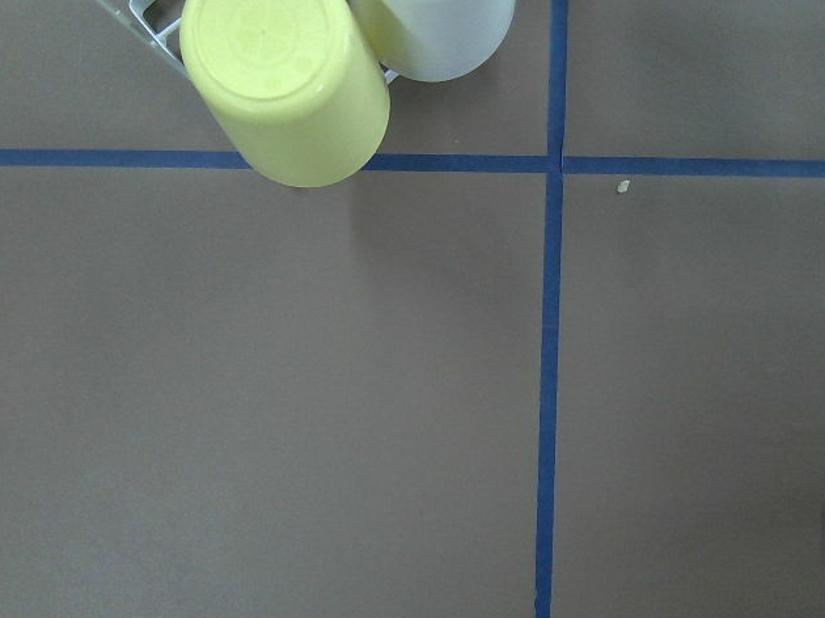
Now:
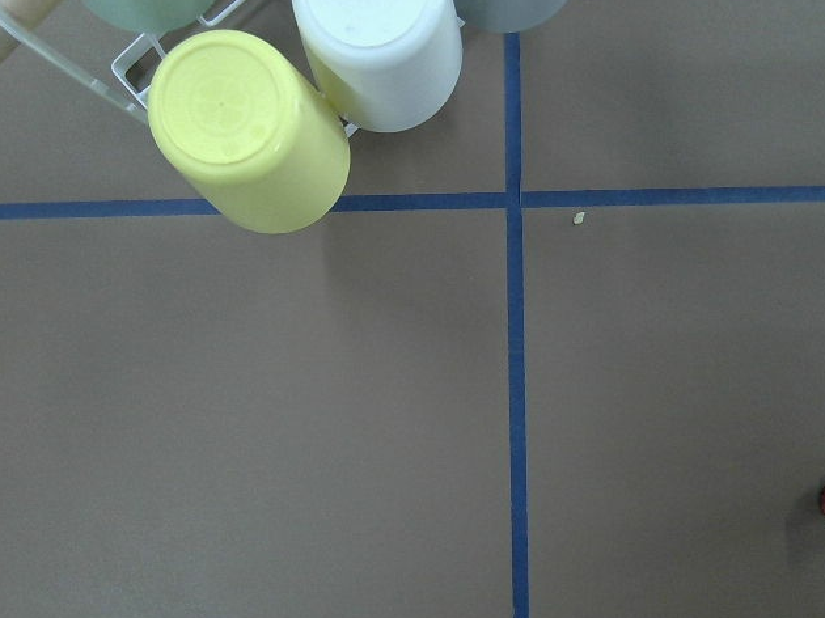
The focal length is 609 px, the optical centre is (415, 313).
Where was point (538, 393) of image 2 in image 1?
[572, 370]
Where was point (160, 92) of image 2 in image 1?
[195, 15]
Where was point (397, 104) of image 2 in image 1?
[449, 46]
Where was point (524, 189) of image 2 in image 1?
[566, 153]
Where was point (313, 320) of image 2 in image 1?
[337, 284]
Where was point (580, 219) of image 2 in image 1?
[624, 188]
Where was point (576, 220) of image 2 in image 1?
[620, 189]
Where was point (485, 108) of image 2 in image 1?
[528, 64]
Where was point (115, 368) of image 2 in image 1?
[126, 328]
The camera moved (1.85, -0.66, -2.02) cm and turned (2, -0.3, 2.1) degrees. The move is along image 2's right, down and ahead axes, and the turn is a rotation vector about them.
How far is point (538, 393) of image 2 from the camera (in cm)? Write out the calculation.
Match in image 1: (572, 370)
Lens distortion: small
With the camera's turn undone = (572, 370) rotated by (-2, 0.3, -2.1) degrees = (578, 386)
Disparity in x = 578 - 538 = 40 px
Pixels from centre = 578 - 415 = 163 px
Depth = (focal length × move right - pixels from centre × move ahead) / disparity = (609 × 1.85 - 163 × (-2.02)) / 40 = (1126.65 - (-329.26)) / 40 = 1455.91 / 40 = 36.4 cm
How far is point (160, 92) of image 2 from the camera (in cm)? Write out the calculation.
Match in image 1: (195, 15)
Lens distortion: small
With the camera's turn undone = (195, 15) rotated by (-2, 0.3, -2.1) degrees = (192, 49)
Disparity in y = 49 - 92 = -43 px
Pixels from centre = 49 - 313 = -264 px
Depth = (focal length × move down - pixels from centre × move ahead) / disparity = (609 × (-0.66) - (-264) × (-2.02)) / (-43) = (-401.94 - 533.28) / (-43) = -935.22 / (-43) = 21.7 cm
